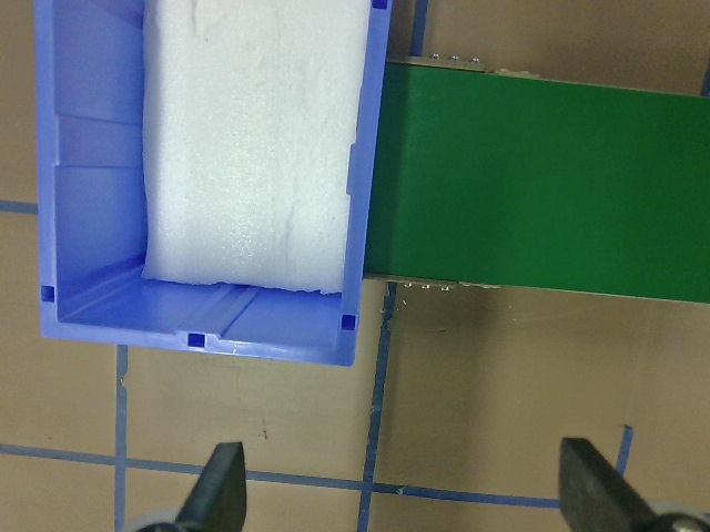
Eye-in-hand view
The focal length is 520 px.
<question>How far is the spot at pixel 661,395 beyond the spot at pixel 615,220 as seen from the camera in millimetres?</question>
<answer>96 mm</answer>
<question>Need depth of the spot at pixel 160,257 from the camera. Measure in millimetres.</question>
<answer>431 mm</answer>
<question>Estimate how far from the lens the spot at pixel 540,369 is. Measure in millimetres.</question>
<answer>479 mm</answer>
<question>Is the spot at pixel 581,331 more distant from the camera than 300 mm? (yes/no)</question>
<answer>yes</answer>
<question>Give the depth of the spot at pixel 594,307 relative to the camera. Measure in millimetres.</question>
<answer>463 mm</answer>
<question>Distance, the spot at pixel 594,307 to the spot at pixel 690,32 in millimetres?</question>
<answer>236 mm</answer>
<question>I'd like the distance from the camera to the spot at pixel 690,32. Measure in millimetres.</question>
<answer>409 mm</answer>
